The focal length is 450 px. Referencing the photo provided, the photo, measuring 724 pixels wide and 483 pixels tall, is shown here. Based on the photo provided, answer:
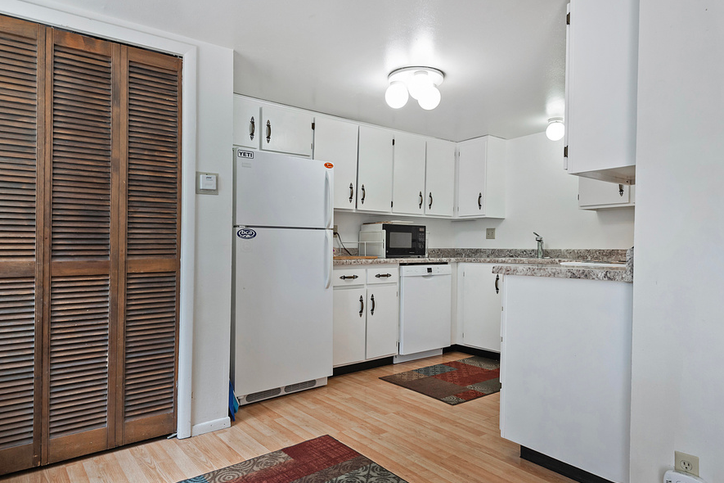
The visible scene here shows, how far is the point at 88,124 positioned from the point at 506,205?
12.5ft

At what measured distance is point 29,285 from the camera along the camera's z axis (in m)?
2.10

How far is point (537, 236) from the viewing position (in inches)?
171

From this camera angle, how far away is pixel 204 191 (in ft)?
8.45

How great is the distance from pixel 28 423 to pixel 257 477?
1.10 metres

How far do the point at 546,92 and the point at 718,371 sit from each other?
7.52ft

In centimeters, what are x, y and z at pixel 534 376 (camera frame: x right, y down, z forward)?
(82, 64, 209)

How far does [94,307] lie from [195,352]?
1.85 feet

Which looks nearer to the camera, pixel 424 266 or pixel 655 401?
pixel 655 401

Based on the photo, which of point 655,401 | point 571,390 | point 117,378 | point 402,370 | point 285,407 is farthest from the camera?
point 402,370

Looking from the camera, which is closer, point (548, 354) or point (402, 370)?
point (548, 354)

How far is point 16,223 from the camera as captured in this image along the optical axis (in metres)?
2.08

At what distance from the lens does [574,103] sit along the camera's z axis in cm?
200

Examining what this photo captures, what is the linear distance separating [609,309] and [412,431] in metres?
1.31

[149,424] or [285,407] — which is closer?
[149,424]

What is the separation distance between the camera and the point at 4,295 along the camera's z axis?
2.05m

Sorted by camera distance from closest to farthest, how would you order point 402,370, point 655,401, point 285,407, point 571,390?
point 655,401 < point 571,390 < point 285,407 < point 402,370

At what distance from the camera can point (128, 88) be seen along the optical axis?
7.74 feet

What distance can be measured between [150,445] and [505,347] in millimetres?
1938

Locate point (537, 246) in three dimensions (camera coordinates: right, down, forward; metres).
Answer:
(1.73, 0.05, 4.35)

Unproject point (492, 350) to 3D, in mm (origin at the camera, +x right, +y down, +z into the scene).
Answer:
(1225, 1029, 4149)

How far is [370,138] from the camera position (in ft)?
13.5

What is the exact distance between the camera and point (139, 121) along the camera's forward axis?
2.39m
